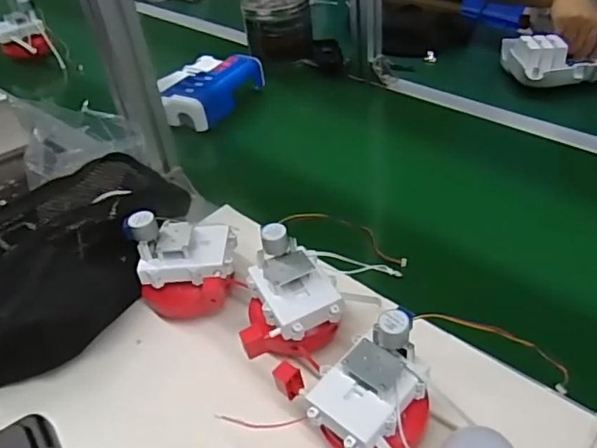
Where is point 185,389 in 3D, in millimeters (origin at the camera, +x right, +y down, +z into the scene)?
(-101, 151, 506)

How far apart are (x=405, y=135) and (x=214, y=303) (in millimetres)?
620

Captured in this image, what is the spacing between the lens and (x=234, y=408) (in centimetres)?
48.6

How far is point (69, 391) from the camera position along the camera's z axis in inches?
20.44

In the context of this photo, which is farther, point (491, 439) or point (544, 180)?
point (544, 180)

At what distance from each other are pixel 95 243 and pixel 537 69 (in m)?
0.713

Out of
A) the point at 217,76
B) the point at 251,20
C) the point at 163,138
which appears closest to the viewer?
the point at 163,138

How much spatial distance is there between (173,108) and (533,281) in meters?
0.696

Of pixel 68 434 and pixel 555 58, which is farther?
pixel 555 58

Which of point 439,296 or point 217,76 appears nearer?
point 217,76

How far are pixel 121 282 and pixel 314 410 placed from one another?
0.956 ft

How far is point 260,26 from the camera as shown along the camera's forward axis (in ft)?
3.318

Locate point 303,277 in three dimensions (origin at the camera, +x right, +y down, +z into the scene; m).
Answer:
(0.006, 0.049, 0.487)

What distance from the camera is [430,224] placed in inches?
41.00

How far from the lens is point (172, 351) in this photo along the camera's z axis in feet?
1.774

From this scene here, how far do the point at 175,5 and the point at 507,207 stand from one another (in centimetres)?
100.9

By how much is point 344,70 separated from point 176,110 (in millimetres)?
326

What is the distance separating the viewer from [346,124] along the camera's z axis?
1028mm

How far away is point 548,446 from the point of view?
406 millimetres

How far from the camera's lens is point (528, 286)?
96.2 cm

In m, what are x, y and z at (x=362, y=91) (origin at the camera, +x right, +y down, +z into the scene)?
(0.122, -0.248, 0.990)

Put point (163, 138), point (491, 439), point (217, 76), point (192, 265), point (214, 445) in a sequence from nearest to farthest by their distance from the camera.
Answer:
point (491, 439), point (214, 445), point (192, 265), point (163, 138), point (217, 76)

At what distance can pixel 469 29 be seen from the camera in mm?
1118
